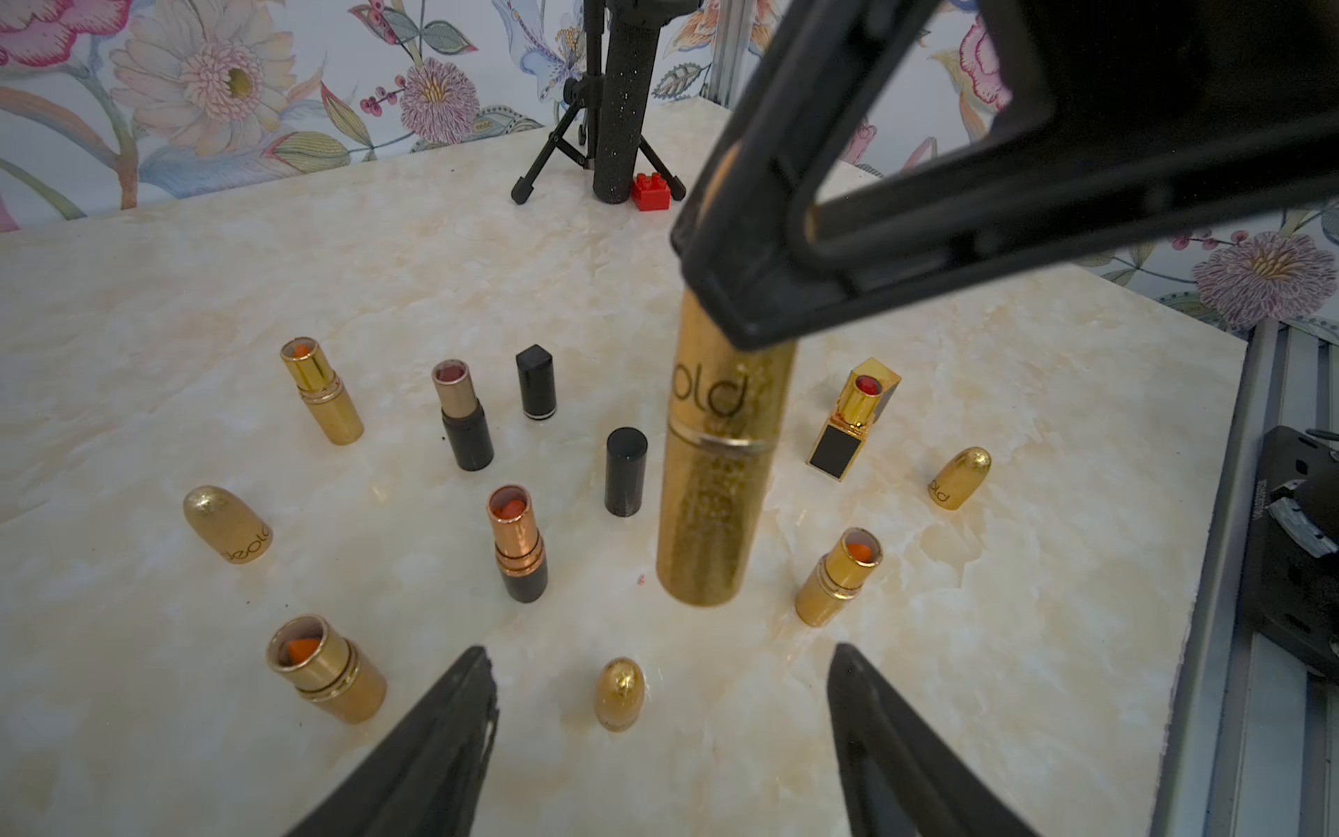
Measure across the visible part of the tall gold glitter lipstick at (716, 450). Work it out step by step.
Physical size ≈ 1.8 cm
Endpoints: (666, 444), (772, 458)
Size in pixels = √((772 - 666)² + (458 - 444)²) = 107 px
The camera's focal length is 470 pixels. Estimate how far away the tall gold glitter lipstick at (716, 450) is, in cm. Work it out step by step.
Distance from the camera = focal length · physical size / size in pixels = 470 · 1.8 / 107 = 7.9 cm
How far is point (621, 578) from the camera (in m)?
0.229
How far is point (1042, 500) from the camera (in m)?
0.289
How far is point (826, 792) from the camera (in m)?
0.183
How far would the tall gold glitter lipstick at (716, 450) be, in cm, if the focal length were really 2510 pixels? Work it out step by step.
Distance from the camera = focal length · physical size / size in pixels = 2510 · 1.8 / 107 = 42.2 cm
